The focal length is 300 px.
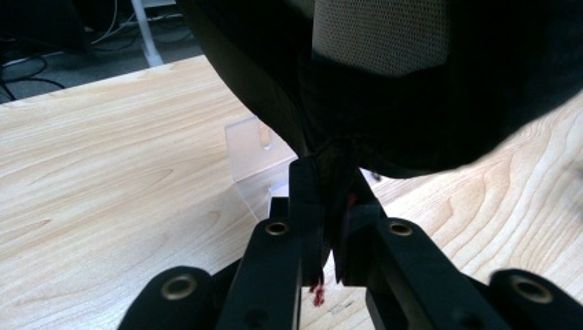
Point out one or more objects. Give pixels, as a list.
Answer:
- black bag [385,76]
- clear plastic stand [257,147]

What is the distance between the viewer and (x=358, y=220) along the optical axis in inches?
3.10
